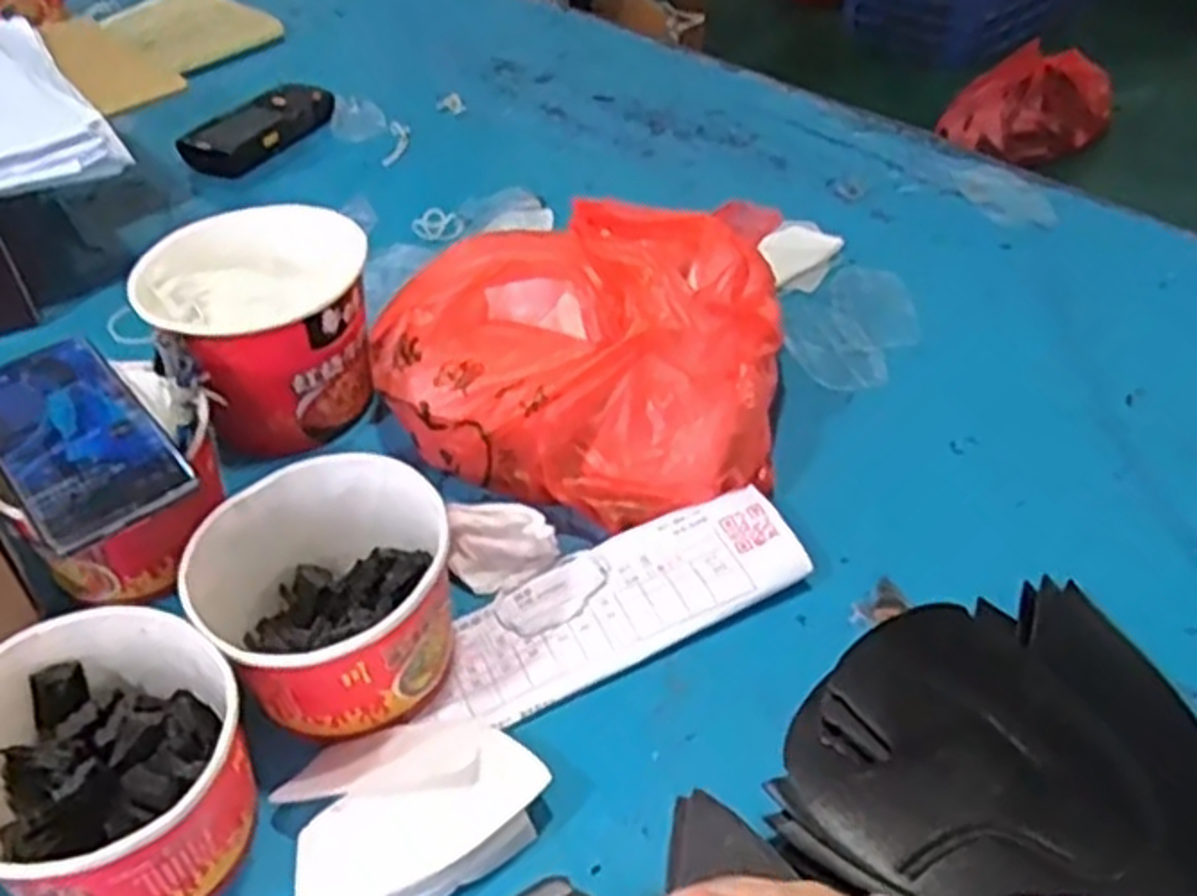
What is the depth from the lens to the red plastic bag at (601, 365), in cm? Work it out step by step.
Edges: (372, 365), (780, 365)
Physical size across the line of sight ≈ 23.3 cm
Size in pixels = 780 - 372 = 408 px
Focal length ≈ 1080 px
Depth = focal length * physical size / size in pixels = 1080 * 23.3 / 408 = 61.7 cm
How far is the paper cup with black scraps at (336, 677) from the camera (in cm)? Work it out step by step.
Edges: (325, 454), (325, 739)
Physical size across the line of sight ≈ 13.5 cm
Size in pixels = 739 - 454 = 285 px
Depth = focal length * physical size / size in pixels = 1080 * 13.5 / 285 = 51.2 cm
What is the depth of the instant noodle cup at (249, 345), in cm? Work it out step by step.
Edges: (252, 206), (252, 457)
Physical size across the line of sight ≈ 15.3 cm
Size in pixels = 457 - 206 = 251 px
Depth = focal length * physical size / size in pixels = 1080 * 15.3 / 251 = 65.8 cm
